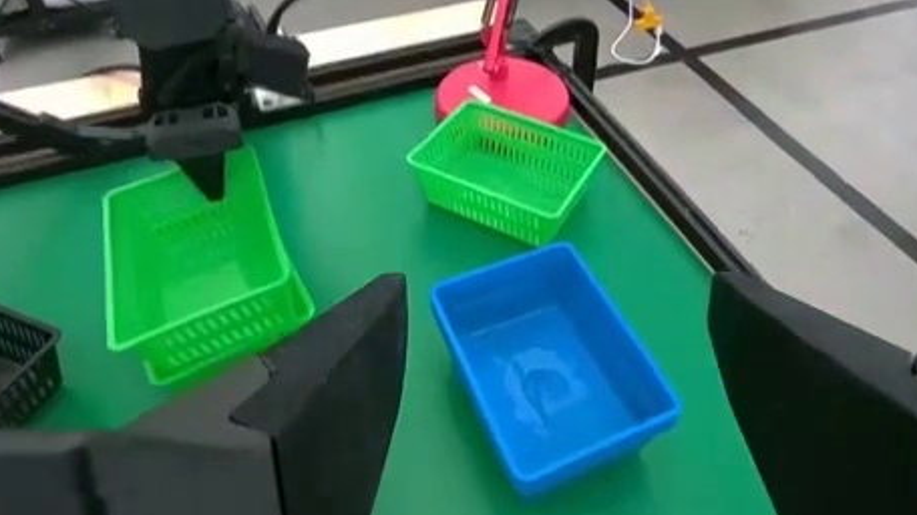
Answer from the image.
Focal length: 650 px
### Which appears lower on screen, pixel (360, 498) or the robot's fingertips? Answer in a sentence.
Pixel (360, 498) is lower in the photo.

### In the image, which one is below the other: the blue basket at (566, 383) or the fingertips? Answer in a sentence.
In the image, the blue basket at (566, 383) is below the fingertips.

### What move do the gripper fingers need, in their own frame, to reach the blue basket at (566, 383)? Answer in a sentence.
For the tool tip to get to the blue basket, move it 4.0 cm right, 24.1 cm down and 29.4 cm forward.

